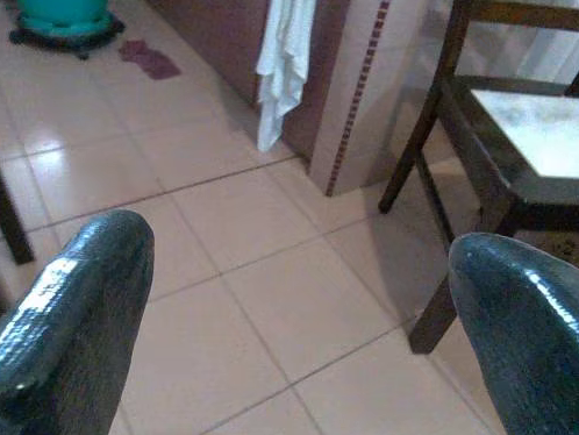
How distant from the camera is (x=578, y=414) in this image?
0.216 ft

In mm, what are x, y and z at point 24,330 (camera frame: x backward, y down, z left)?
(-60, 15, 34)

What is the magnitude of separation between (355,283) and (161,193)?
1.673ft

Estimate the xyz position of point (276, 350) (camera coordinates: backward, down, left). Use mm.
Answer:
(-906, 253, 26)

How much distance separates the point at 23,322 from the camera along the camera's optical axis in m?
0.06

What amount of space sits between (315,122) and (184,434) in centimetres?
76.0

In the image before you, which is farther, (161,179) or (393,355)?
(161,179)

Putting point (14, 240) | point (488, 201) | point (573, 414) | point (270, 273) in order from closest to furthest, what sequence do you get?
point (573, 414) < point (488, 201) < point (14, 240) < point (270, 273)

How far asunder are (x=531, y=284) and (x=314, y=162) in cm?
116.9

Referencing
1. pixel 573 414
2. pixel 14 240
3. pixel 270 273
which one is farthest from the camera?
pixel 270 273

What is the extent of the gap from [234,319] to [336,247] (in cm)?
31.4

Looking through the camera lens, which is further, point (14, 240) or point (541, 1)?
point (541, 1)

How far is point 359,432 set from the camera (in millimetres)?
830

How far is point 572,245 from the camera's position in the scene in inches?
44.41

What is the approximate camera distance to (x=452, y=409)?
881mm

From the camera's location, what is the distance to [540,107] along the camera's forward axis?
873mm

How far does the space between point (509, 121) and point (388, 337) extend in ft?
1.53

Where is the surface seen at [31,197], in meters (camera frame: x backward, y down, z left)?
(-1.068, -0.048, 0.595)

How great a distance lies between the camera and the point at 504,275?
0.08m

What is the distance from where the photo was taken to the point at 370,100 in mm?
1050

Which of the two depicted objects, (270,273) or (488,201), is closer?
(488,201)

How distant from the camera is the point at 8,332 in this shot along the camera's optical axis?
0.195 feet
